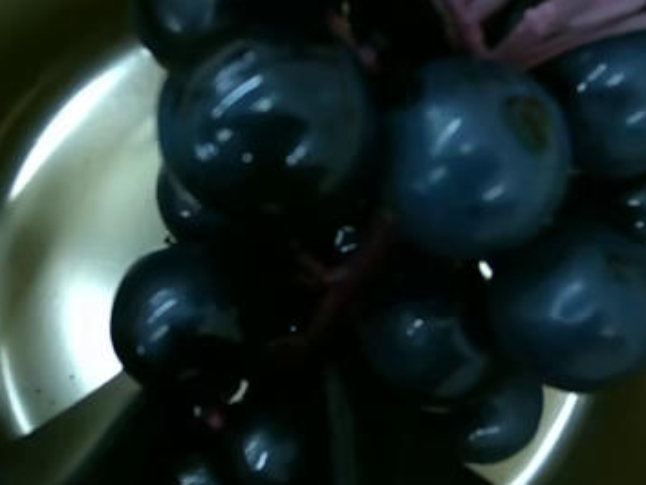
How far is pixel (x=139, y=132) from me, looking through this camera? Tell me briefly.

0.132 m or so.

Need depth of pixel (x=57, y=169) from the camera. Answer in a sentence.

I'd say 0.133 m.

In this picture, how far from the camera is pixel (x=555, y=432)? Tell me briefly.

Roughly 0.148 m.

Depth reading at pixel (x=132, y=242)? Tell me briefly.

Around 0.137 m.

distance from camera to pixel (x=96, y=337)? Tell me briefly.

Roughly 0.141 m.

Pixel (x=50, y=171): more than 0.07 m from the lens or not?

Yes.

I'd like the distance from the camera to pixel (x=107, y=220). Tell me briefly.

Approximately 0.136 m.

